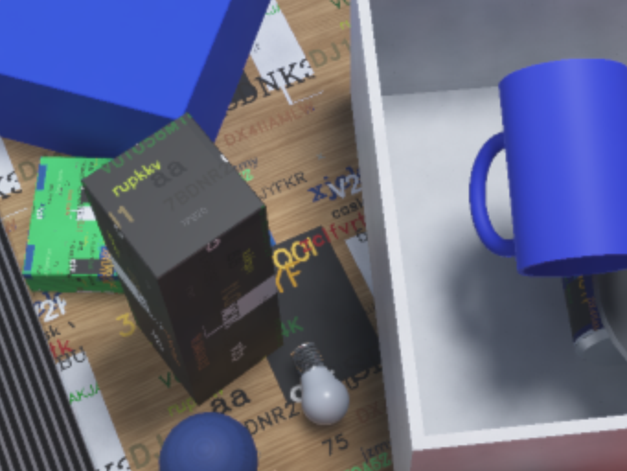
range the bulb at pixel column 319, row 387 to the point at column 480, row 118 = 22.7 cm
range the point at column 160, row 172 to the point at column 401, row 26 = 23.4 cm
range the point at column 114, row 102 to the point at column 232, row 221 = 18.8 cm
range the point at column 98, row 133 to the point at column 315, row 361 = 20.2 cm
